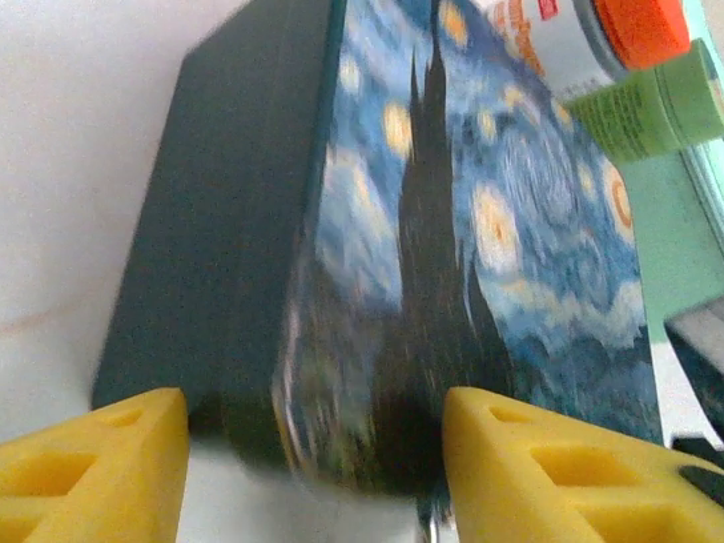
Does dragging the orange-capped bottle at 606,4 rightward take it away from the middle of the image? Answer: yes
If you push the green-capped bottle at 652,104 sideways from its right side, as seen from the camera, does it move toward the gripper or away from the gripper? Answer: toward the gripper
